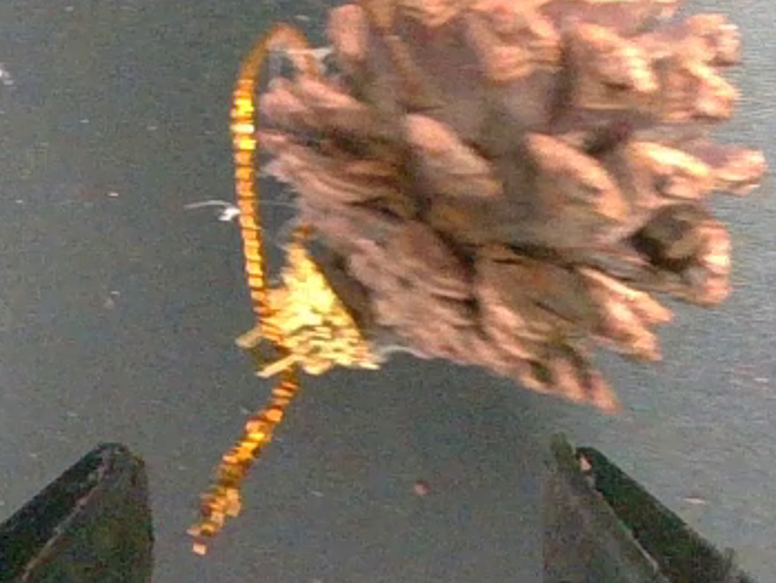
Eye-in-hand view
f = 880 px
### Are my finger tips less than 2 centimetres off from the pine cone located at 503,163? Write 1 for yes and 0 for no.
0

